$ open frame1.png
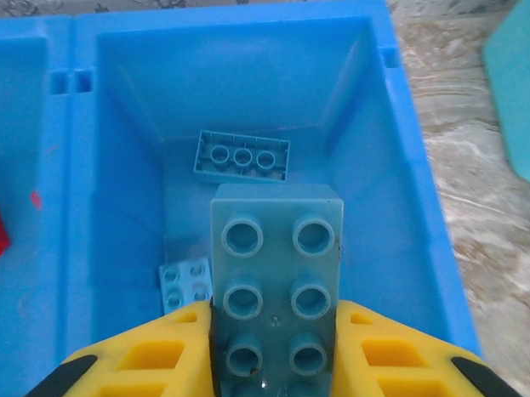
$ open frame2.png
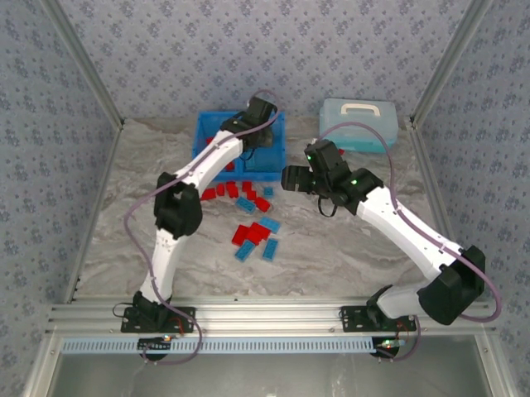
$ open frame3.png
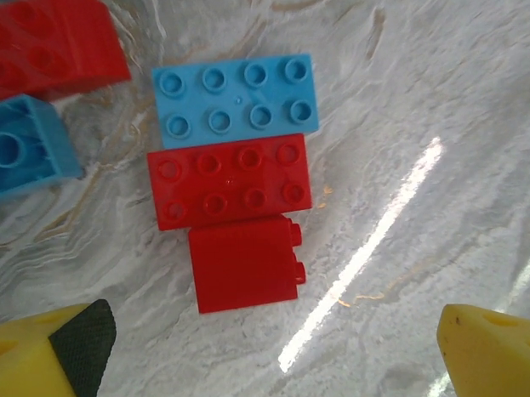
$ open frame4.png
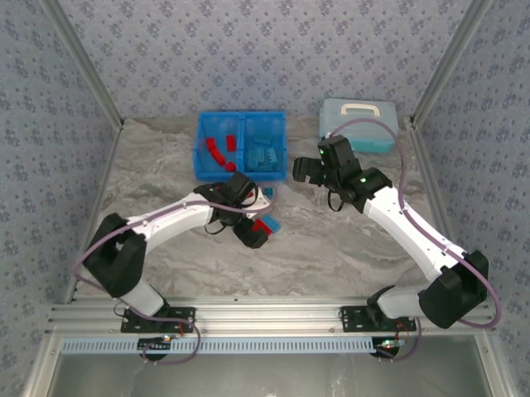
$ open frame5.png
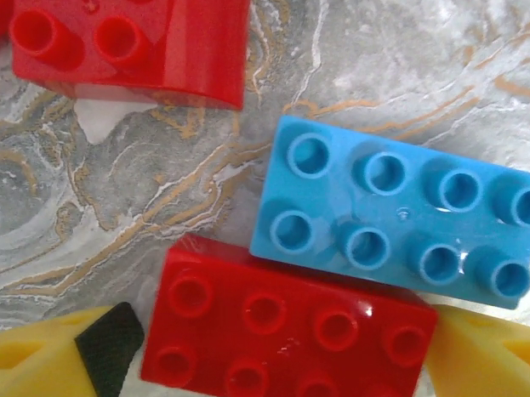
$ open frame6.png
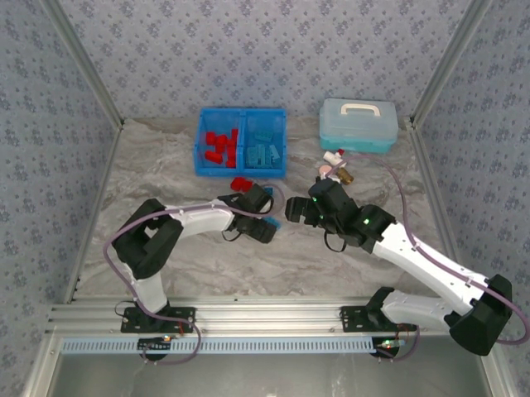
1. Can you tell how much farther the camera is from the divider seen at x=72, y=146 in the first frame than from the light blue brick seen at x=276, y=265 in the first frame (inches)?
2.3 inches.
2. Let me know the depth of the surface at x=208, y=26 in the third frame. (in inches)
5.8 inches.
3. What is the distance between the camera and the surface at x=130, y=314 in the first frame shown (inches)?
6.1 inches.
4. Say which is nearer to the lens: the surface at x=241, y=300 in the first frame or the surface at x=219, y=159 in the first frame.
The surface at x=241, y=300 in the first frame.
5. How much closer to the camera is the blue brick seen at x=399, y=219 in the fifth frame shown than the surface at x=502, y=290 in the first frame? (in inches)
6.6 inches.
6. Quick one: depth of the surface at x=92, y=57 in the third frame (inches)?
5.0 inches.
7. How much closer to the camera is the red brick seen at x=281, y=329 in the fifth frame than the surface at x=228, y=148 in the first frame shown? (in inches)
6.7 inches.
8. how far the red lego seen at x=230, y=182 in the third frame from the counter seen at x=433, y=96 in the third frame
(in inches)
4.3 inches.
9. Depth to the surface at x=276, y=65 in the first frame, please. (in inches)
7.4 inches.
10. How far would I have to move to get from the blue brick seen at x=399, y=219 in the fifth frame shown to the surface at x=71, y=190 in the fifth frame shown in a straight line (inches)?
3.3 inches.
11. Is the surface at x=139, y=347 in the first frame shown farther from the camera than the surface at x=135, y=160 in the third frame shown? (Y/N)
N.
